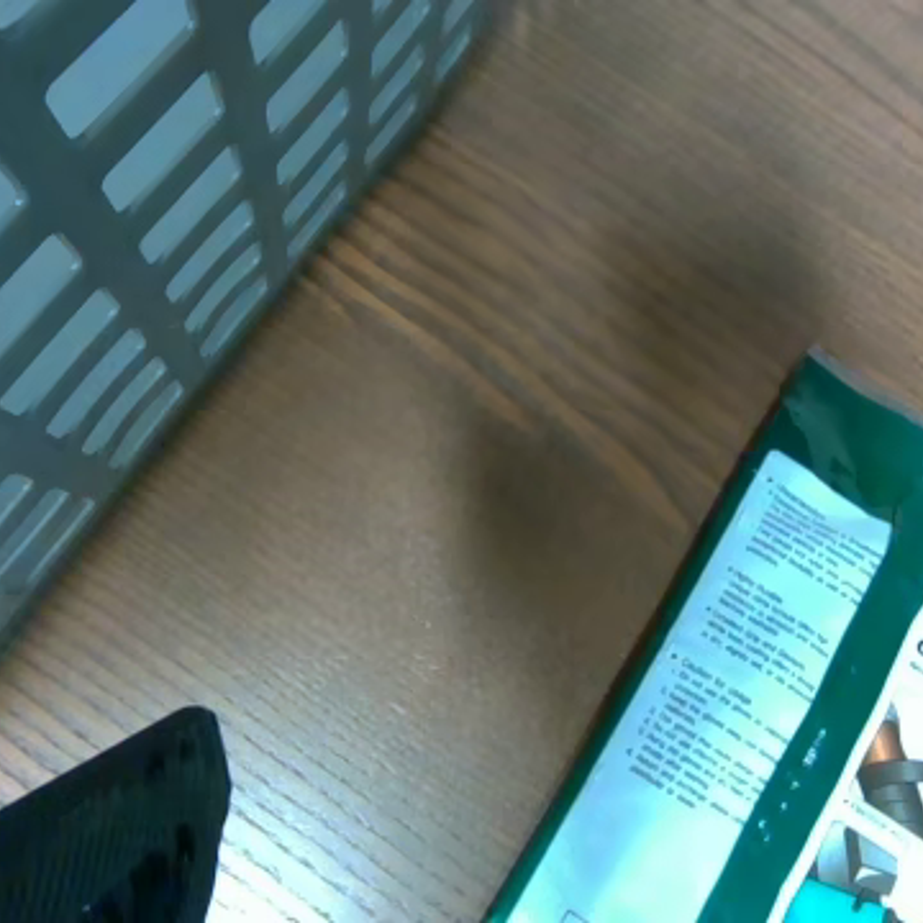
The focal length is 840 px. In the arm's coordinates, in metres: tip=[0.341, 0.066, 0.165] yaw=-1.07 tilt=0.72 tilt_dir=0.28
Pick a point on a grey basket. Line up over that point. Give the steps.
Grey basket: pixel (57, 170)
Where the gripper would land: (468, 703)
Gap right in the picture ~ -0.071 m
Gap up in the picture ~ 0.078 m
Picture right, in the arm's axes = (cos(yaw), sin(yaw)) = (cos(-1.07), sin(-1.07)) = (0.480, -0.877)
Picture up, in the arm's axes = (-sin(yaw), cos(yaw)) = (0.877, 0.480)
Move = gap right * picture right + gap up * picture up = -0.071 * (0.480, -0.877) + 0.078 * (0.877, 0.480) = (0.034, 0.100) m
New position = tip + move = (0.341, 0.066) + (0.034, 0.100) = (0.375, 0.166) m
Distance to move = sqrt(0.034**2 + 0.100**2) = 0.106 m
Already lined up (within 0.02 m)? 0.106 >= 0.02, so no
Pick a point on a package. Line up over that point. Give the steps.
Package: pixel (890, 590)
Where the gripper would land: (468, 703)
Gap right in the picture ~ 0.139 m
Gap up in the picture ~ 0.038 m
Picture right, in the arm's axes = (cos(yaw), sin(yaw)) = (cos(-1.07), sin(-1.07)) = (0.480, -0.877)
Picture up, in the arm's axes = (-sin(yaw), cos(yaw)) = (0.877, 0.480)
Move = gap right * picture right + gap up * picture up = 0.139 * (0.480, -0.877) + 0.038 * (0.877, 0.480) = (0.100, -0.104) m
New position = tip + move = (0.341, 0.066) + (0.100, -0.104) = (0.441, -0.038) m
Distance to move = sqrt(0.100**2 + (-0.104)**2) = 0.144 m
Already lined up (within 0.02 m)? 0.144 >= 0.02, so no
